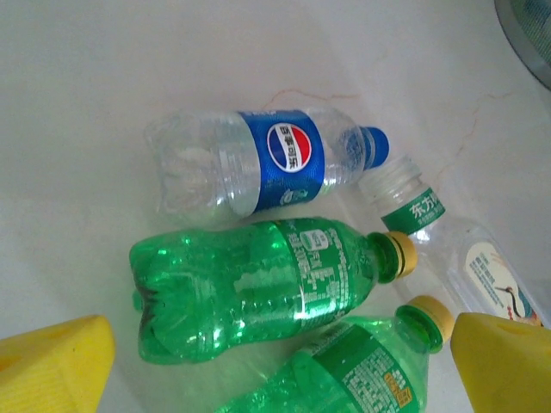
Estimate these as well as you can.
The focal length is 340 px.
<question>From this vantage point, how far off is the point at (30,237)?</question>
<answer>16.8 centimeters</answer>
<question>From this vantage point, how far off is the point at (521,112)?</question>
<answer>38.2 centimeters</answer>
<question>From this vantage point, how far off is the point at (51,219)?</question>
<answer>17.3 centimeters</answer>
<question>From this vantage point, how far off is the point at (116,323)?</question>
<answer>17.2 centimeters</answer>
